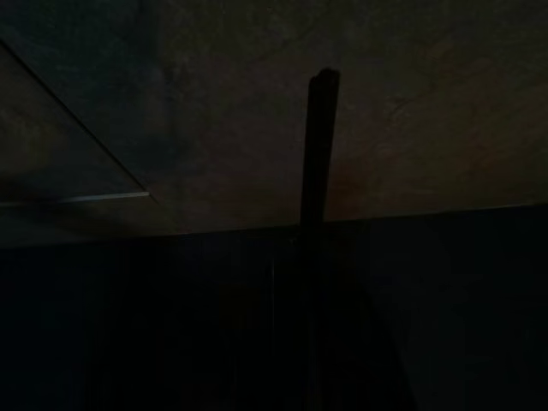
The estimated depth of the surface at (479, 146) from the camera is 350 millimeters.
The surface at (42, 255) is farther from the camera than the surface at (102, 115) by 413 millimeters.
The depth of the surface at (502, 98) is 257 millimeters.
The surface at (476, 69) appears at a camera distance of 218 millimeters.
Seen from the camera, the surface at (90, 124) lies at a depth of 237 millimeters.
